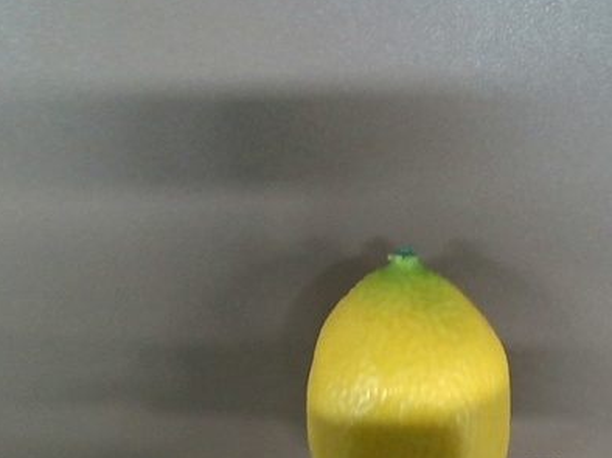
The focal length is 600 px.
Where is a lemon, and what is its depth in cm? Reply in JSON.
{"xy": [407, 398], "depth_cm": 16.0}
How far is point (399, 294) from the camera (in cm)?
17.4
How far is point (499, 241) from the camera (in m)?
0.203
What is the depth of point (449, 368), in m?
0.162
